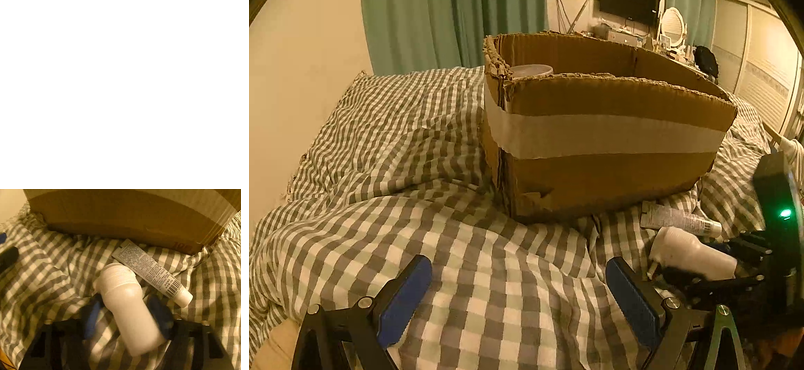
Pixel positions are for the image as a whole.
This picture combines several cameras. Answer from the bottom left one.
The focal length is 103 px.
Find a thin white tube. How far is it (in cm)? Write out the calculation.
Location: (154, 271)
Edges: (147, 282), (160, 265)
Size in the image = sqrt((160 - 147)^2 + (282 - 265)^2) = 21 px
Actual size: about 2.4 cm
Distance = focal length * actual size / size in the image = 103 * 2.4 / 21 = 11.8 cm
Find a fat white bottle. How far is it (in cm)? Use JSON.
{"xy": [127, 304], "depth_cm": 7.9}
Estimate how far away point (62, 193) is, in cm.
7.0
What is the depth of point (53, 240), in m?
0.132
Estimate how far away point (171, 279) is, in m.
0.102
